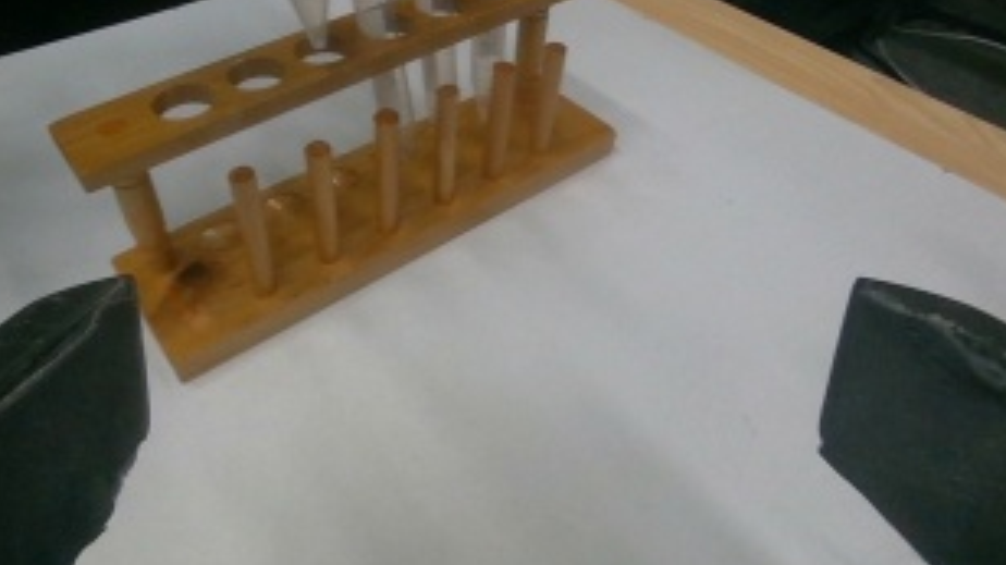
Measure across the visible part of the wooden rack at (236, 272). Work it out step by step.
Physical span ≈ 19.3 cm
Opposite edges: (137, 243), (556, 43)
Apparent span = √((556 − 137)² + (243 − 43)²) = 464 px
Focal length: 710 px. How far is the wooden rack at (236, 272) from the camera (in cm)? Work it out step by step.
Distance from the camera = focal length × physical span / apparent span = 710 × 19.3 / 464 = 29.5 cm
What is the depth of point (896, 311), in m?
0.074
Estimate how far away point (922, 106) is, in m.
0.430
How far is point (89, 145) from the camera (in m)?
0.239
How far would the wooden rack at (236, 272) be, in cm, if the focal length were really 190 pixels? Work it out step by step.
Distance from the camera = focal length × physical span / apparent span = 190 × 19.3 / 464 = 7.9 cm
